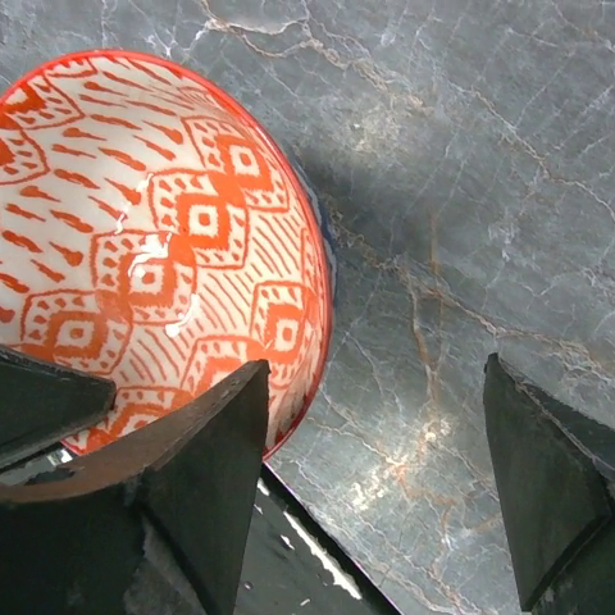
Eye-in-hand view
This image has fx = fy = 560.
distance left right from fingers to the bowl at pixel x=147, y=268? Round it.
3 inches to the left

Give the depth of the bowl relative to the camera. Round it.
roughly 7 inches

